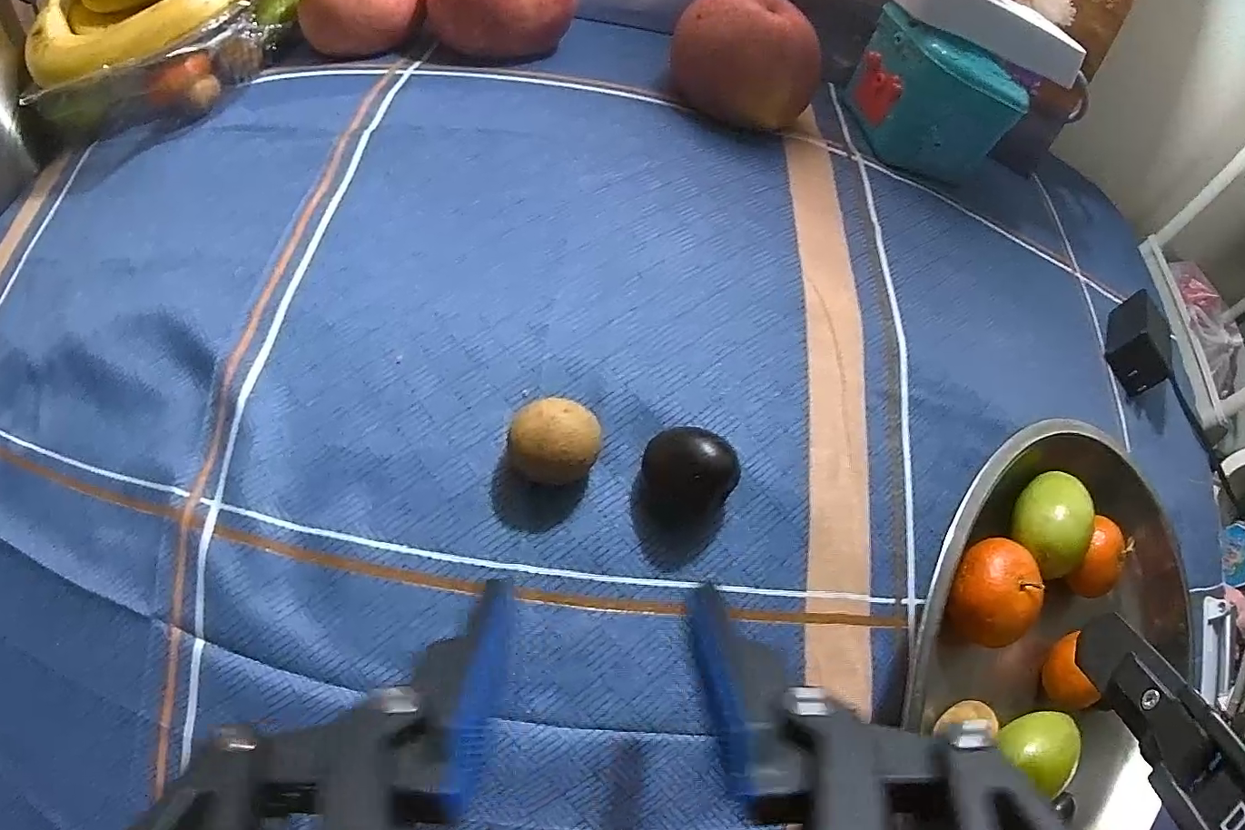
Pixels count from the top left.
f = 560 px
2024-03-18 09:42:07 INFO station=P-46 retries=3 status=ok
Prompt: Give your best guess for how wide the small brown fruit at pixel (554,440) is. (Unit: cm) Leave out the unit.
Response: 2.7

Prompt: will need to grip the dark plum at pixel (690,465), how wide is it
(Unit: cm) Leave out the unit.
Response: 2.8

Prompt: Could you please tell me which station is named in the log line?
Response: The station named in the log line is P-46.

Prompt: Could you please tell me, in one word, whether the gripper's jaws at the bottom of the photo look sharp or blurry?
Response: Blurry

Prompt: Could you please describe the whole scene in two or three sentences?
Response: A table is covered with a blue cloth patterned with white, orange and tan stripes, and a small tan round item and a dark glossy one lie near its centre. Bananas in clear packaging, large reddish fruit and a teal container are along the far edge, while a metal dish on the right holds orange and green fruit. The dark jaws of a gripper with blue inner surfaces are visible at the bottom.

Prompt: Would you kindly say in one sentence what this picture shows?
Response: A gripper reaches over a table covered with a blue cloth, where a small tan round item and a dark, shiny one sit near the middle with other fruit around the edges.

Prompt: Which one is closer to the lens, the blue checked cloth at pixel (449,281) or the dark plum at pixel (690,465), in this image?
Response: dark plum

